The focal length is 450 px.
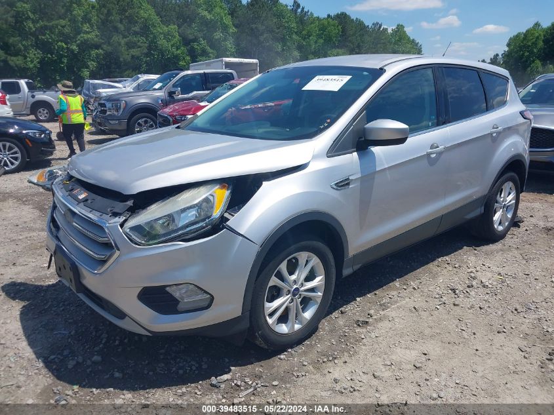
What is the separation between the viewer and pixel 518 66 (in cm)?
5572

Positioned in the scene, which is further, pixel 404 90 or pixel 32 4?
pixel 32 4

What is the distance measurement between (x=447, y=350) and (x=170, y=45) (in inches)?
2144

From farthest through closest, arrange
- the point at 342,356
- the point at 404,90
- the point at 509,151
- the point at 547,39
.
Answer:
the point at 547,39
the point at 509,151
the point at 404,90
the point at 342,356

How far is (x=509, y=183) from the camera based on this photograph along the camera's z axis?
4938mm

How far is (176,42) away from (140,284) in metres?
54.8

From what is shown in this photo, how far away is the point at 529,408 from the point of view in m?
2.60

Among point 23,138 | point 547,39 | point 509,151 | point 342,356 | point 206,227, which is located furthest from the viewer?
point 547,39

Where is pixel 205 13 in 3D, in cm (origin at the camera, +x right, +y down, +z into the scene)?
(-897, -2435, 5706)

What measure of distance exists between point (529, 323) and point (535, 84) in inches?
273

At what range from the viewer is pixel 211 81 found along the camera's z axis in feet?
46.2

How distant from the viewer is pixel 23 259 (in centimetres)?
449

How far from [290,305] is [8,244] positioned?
11.5 ft

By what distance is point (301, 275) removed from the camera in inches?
118

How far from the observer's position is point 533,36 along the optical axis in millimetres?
53156

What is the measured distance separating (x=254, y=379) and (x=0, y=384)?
59.7 inches

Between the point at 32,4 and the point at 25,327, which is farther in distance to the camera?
the point at 32,4

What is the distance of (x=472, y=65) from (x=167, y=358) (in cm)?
388

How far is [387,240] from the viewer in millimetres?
3586

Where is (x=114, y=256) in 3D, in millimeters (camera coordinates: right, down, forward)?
(-891, 269, 2492)

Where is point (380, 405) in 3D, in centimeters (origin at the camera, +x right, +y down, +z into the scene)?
(60, 114, 262)

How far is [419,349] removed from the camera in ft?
10.3

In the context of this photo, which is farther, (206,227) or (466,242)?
(466,242)
